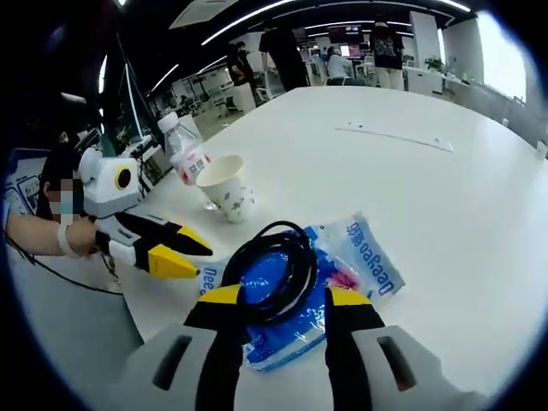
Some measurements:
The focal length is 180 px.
The point at (211, 222) is at a depth of 28 centimeters.
The extra depth of the thin flat strip located at (394, 137) over the paper cup located at (226, 187) is 11 centimeters.
The real-world distance between the point at (143, 139) and the table located at (411, 188) is approximately 61 centimeters.
The distance from the camera to the point at (176, 85) minus the distance to the point at (317, 71) comes out to 83 centimeters.
The estimated depth of the bottle located at (186, 154) from the camera is 23 centimeters.
Of the two, the table located at (411, 188) and the packet located at (360, 253), the farther is the table.
Of the point at (143, 139) and the point at (275, 296), the more remote from the camera is the point at (143, 139).
